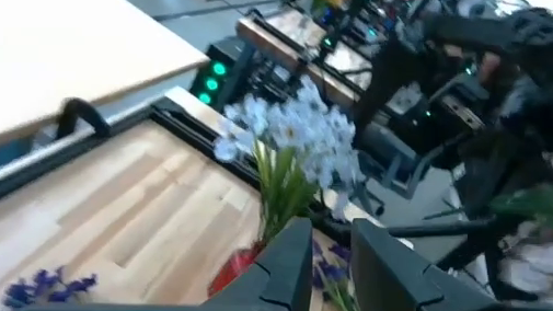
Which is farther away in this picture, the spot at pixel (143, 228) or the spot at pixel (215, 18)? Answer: the spot at pixel (215, 18)
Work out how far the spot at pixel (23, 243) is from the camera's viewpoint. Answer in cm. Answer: 46.7cm
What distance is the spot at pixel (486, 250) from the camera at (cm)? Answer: 68.5cm
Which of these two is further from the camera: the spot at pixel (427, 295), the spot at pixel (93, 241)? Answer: the spot at pixel (93, 241)
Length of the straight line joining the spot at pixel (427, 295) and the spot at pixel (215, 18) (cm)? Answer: 443.3cm
